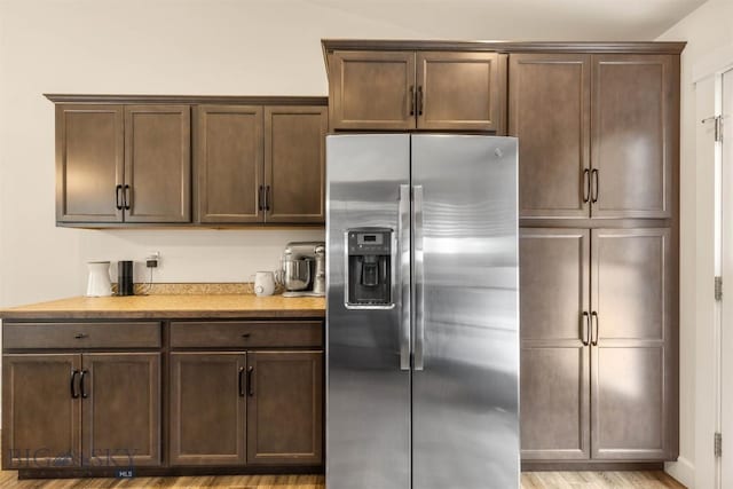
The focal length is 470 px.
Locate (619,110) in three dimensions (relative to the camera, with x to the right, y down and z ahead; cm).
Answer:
(138, -73, 259)

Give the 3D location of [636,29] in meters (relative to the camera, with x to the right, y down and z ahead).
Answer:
(1.57, -1.25, 2.75)

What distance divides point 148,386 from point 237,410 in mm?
487

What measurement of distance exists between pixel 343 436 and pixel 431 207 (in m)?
1.19

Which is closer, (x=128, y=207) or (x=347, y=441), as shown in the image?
(x=347, y=441)

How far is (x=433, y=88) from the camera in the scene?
2521 mm

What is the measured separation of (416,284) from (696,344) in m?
1.54

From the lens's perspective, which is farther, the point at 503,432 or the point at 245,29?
the point at 245,29

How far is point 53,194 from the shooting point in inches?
129

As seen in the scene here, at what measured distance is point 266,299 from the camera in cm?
296

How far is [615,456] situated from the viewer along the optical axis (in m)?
2.58

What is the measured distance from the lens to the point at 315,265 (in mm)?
3143

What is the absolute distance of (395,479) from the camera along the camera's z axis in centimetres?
227

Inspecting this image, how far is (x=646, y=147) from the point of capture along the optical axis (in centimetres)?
259

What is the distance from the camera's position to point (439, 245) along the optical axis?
2.27 meters

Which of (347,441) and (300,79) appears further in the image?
(300,79)

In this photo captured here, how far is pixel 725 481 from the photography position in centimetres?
229

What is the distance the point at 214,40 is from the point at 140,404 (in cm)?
241

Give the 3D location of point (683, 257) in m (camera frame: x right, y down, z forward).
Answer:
(1.72, 0.07, 2.57)

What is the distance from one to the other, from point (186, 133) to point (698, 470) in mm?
3443

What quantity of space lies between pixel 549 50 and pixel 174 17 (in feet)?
8.16
